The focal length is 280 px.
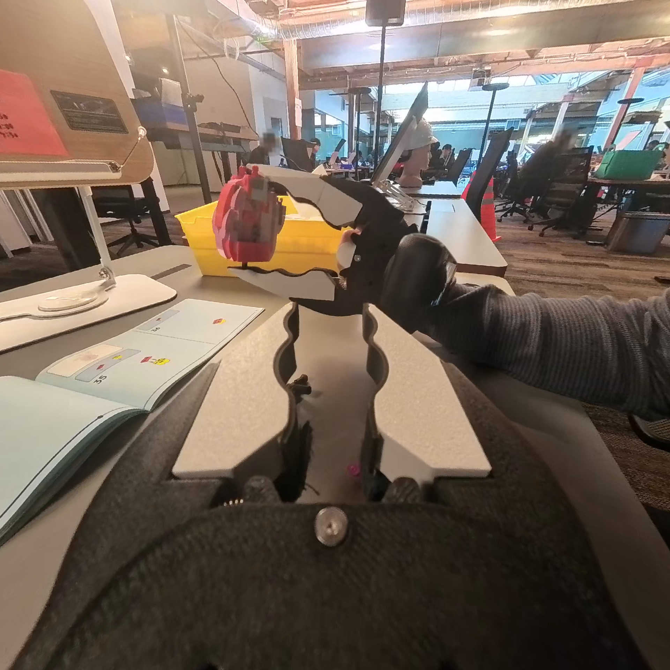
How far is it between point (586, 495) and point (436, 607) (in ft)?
0.642

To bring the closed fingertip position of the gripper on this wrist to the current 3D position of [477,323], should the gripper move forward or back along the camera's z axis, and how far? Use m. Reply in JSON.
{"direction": "forward", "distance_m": 0.106}

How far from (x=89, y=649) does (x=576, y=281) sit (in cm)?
318.9

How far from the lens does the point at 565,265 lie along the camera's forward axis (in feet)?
9.012

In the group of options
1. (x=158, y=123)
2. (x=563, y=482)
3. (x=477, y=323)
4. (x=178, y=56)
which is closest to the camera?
(x=563, y=482)

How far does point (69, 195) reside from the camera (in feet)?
7.127

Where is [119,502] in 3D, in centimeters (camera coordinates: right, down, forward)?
(-4.4, 3.4, 5.7)

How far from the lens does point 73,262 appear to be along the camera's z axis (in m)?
2.336

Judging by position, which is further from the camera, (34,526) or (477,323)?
(477,323)

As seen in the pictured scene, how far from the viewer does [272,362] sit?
94 millimetres

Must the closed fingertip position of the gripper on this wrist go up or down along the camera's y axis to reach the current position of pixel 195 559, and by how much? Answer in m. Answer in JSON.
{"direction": "down", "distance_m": 0.052}

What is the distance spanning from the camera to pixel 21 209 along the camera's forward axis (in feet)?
10.649

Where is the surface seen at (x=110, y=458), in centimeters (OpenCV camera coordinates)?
(-15.0, 8.3, 18.8)

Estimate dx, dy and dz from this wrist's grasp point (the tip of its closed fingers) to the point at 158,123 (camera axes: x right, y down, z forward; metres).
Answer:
(-1.131, -1.339, 1.646)

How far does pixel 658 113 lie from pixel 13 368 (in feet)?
21.037

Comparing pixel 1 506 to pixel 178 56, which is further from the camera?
pixel 178 56

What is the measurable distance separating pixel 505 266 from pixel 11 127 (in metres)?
0.706

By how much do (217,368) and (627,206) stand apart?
16.532ft

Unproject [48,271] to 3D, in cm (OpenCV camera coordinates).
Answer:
(-258.5, -57.5, 253.8)

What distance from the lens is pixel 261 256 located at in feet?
0.793

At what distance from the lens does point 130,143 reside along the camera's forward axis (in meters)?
0.394

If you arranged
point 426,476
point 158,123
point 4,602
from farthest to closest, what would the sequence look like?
point 158,123, point 4,602, point 426,476

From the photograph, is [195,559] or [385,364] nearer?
[195,559]

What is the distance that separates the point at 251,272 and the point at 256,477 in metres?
0.208

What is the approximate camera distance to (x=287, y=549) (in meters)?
0.047

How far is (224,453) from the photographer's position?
6.6cm

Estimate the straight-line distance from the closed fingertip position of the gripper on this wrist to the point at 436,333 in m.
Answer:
0.164
